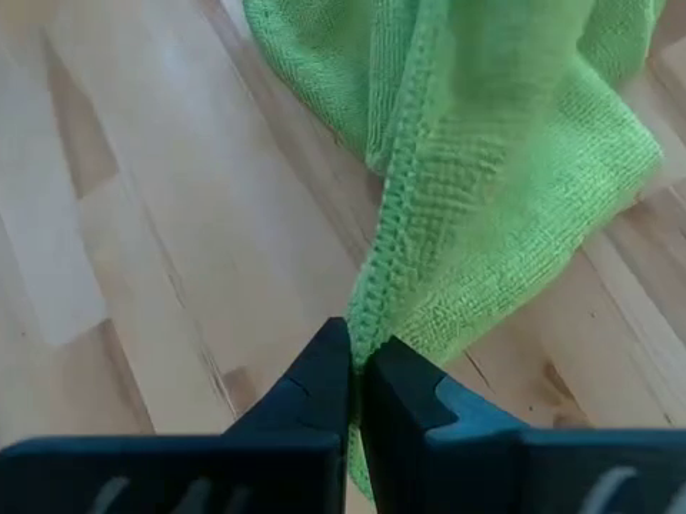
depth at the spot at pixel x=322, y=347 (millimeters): 86
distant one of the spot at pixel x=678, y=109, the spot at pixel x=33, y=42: spot at pixel x=33, y=42
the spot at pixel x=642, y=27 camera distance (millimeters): 193
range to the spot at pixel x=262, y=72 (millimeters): 236
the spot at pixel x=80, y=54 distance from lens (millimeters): 263
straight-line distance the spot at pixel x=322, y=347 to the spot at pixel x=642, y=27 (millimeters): 195
